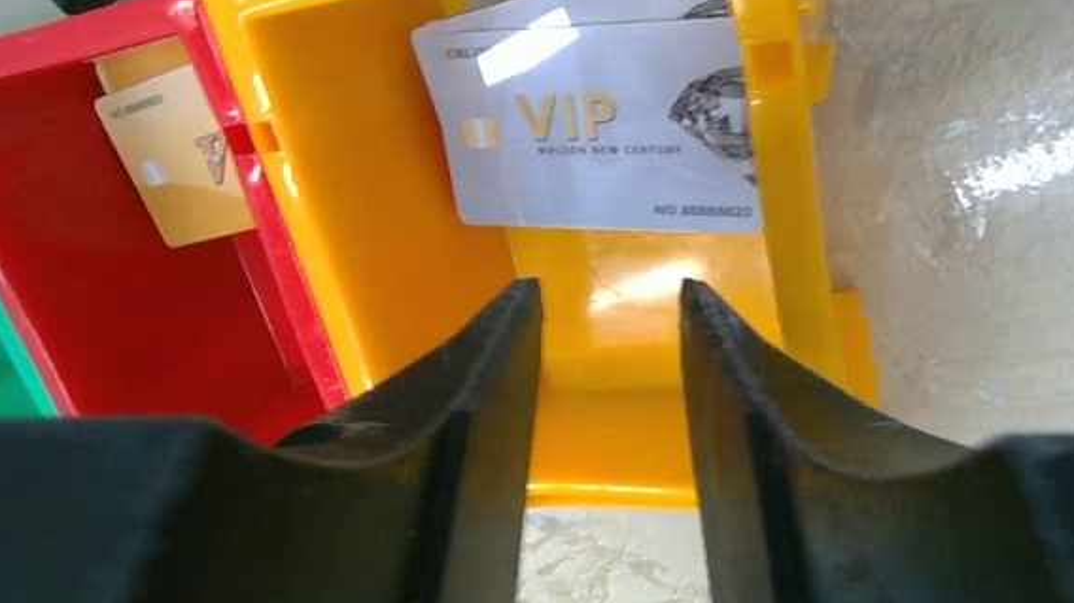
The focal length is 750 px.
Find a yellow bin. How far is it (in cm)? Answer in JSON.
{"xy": [312, 31], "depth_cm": 16.8}
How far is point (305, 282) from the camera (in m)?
0.177
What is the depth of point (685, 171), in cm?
18.7
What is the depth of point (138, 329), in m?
0.249
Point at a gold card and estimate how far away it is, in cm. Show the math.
Position in the image: (161, 125)
Edge pixels: (141, 82), (213, 237)
Apparent span = sqrt((213 - 141)^2 + (237 - 82)^2) = 171 px
Physical span: about 5.3 cm
Distance from the camera = focal length * physical span / apparent span = 750 * 5.3 / 171 = 23.2 cm
